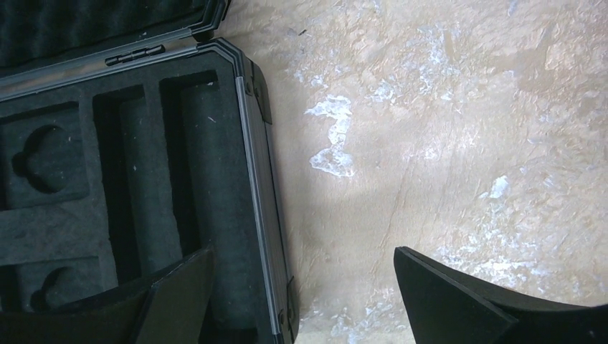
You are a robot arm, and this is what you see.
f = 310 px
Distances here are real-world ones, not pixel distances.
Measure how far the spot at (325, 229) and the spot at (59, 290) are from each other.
215 mm

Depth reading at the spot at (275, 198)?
215 mm

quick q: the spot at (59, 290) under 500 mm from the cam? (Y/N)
Y

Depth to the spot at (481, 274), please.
210 mm

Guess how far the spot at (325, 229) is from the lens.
231 mm

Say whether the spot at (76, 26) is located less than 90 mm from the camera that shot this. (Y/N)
N

